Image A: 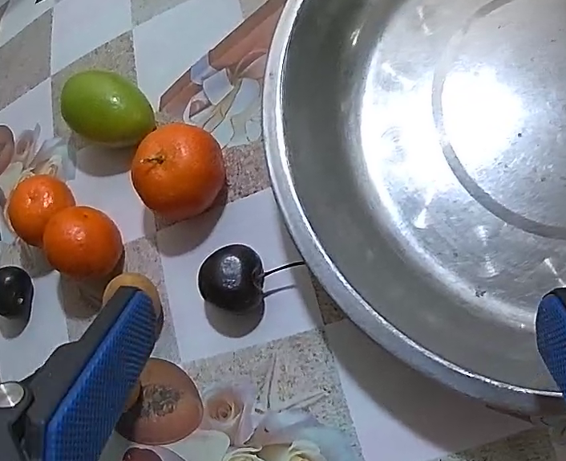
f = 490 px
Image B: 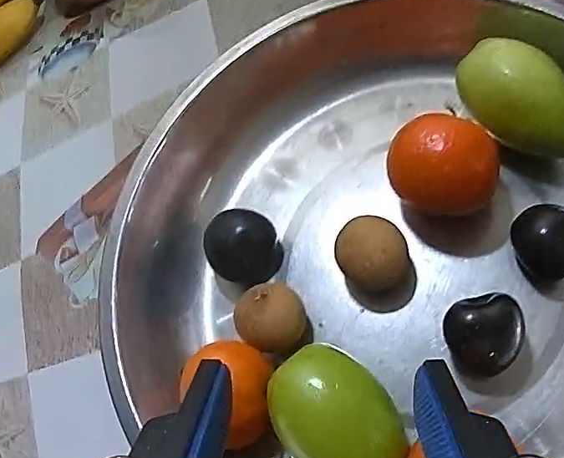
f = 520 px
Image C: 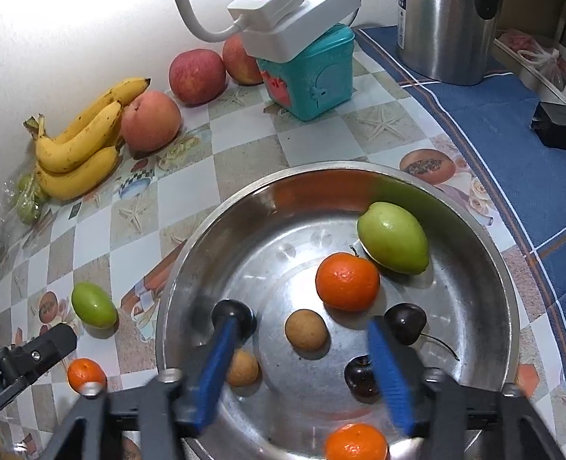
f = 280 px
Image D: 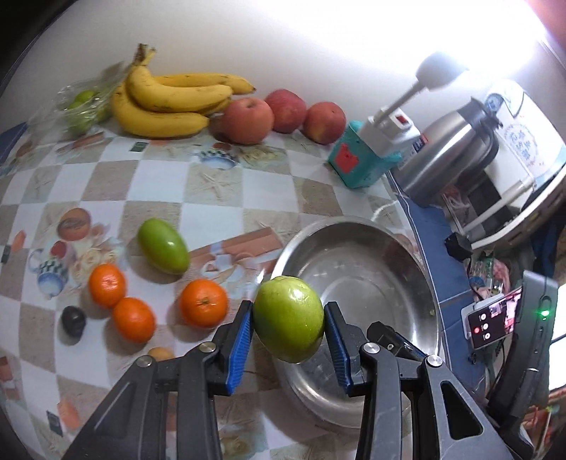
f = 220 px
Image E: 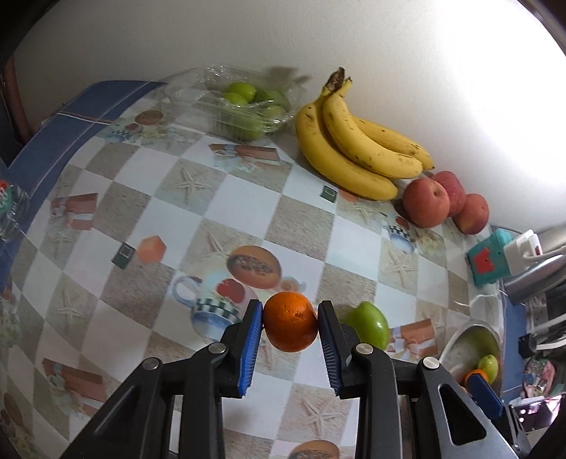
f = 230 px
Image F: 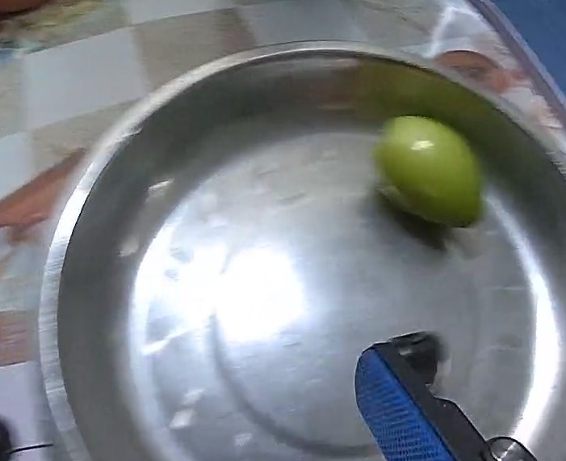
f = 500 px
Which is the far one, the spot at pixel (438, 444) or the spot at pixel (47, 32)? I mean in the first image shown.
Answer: The spot at pixel (47, 32).
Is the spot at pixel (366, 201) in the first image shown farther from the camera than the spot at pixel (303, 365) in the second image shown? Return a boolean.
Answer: True
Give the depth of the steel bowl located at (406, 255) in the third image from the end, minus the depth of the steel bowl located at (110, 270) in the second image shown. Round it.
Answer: 7 centimetres.
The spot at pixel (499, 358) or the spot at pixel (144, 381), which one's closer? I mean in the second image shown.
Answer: The spot at pixel (499, 358).
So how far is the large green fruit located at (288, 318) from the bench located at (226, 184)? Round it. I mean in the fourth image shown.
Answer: 19 centimetres.
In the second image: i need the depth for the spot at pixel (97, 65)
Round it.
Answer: 28 centimetres.
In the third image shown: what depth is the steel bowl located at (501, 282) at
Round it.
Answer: 13 centimetres.
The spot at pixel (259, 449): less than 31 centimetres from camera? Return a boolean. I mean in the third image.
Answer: True
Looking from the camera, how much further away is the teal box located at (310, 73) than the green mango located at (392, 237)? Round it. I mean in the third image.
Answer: 5 centimetres.
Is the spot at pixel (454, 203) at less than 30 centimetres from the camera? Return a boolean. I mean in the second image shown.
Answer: True
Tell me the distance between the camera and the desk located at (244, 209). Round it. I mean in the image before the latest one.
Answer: 23 centimetres.
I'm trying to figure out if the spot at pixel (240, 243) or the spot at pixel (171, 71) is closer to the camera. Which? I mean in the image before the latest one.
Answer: The spot at pixel (240, 243).
